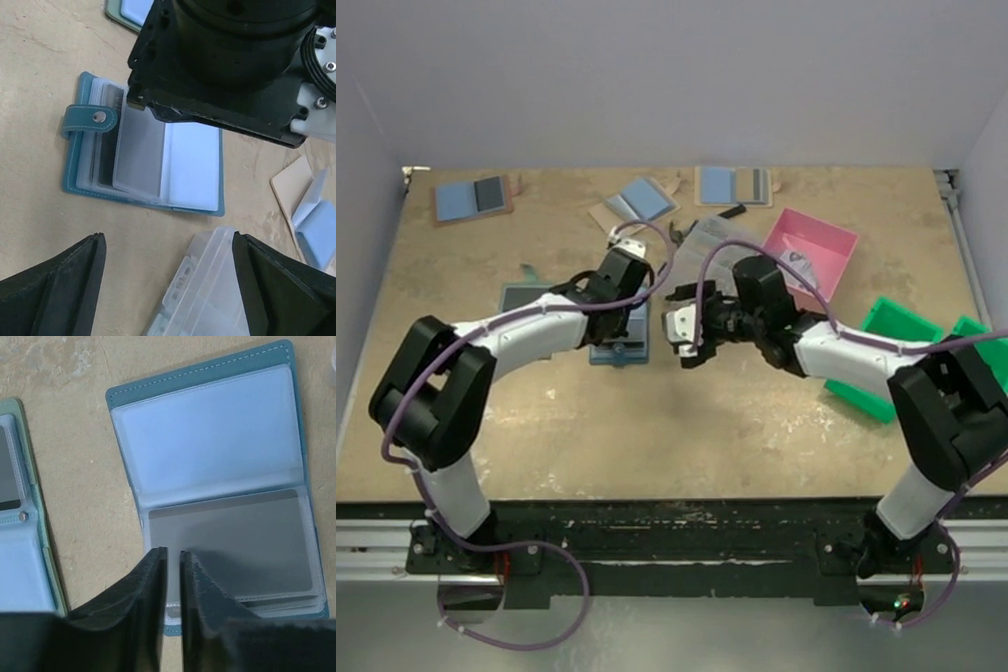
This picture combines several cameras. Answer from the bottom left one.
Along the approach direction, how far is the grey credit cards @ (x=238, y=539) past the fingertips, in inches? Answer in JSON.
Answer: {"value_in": 0.6}
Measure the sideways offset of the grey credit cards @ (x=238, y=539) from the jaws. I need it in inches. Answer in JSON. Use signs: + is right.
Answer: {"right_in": 1.4}
